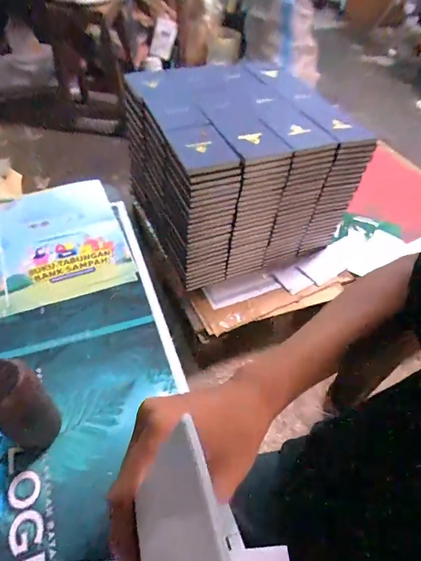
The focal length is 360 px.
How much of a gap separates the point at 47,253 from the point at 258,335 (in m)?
0.855

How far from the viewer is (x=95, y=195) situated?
561mm

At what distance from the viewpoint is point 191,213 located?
1.070 metres

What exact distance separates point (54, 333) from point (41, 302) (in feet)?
0.168

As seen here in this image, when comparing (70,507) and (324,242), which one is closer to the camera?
(70,507)

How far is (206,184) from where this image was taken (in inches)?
38.98

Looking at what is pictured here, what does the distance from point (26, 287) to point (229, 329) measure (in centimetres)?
81.7

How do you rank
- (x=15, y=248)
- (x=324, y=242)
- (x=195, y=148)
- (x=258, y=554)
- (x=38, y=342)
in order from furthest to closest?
(x=324, y=242) > (x=195, y=148) > (x=15, y=248) > (x=38, y=342) > (x=258, y=554)

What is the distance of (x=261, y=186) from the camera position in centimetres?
107.3

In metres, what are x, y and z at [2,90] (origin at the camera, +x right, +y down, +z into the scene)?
(-1.268, -1.155, 2.212)

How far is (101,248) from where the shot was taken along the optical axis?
0.483 m

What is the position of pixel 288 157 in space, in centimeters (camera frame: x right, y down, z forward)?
(21.4, -33.9, 100.2)

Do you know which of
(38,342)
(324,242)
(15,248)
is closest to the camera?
(38,342)

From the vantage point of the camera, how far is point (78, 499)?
0.983 ft

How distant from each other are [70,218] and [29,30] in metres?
1.833

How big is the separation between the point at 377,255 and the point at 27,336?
4.796 feet

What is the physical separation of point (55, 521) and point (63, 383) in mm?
118

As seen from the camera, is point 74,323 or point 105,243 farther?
point 105,243

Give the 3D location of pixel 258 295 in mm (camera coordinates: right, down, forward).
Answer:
(169, 52, 1275)

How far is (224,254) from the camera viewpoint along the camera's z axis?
1.246 metres

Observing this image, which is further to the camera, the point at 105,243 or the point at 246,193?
the point at 246,193

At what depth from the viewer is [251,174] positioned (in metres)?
1.019

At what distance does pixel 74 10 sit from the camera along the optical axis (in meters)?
1.693
